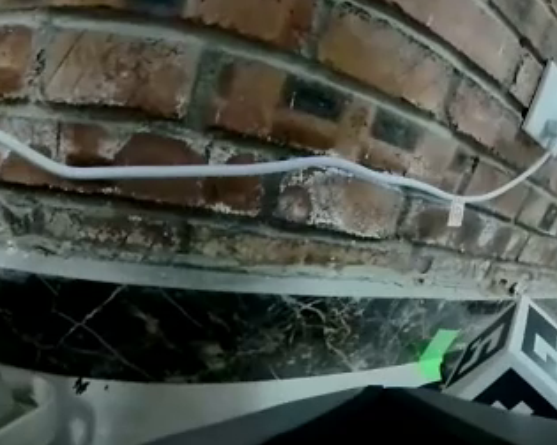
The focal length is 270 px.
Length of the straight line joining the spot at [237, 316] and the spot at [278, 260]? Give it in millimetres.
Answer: 66 millimetres.
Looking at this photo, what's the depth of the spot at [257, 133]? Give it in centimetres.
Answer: 19.3 centimetres.
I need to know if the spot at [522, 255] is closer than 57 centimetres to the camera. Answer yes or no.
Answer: Yes.
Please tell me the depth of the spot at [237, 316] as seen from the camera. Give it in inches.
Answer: 9.7 inches.
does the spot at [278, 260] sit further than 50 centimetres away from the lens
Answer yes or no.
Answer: No.
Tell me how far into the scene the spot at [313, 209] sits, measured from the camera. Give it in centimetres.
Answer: 22.1 centimetres.
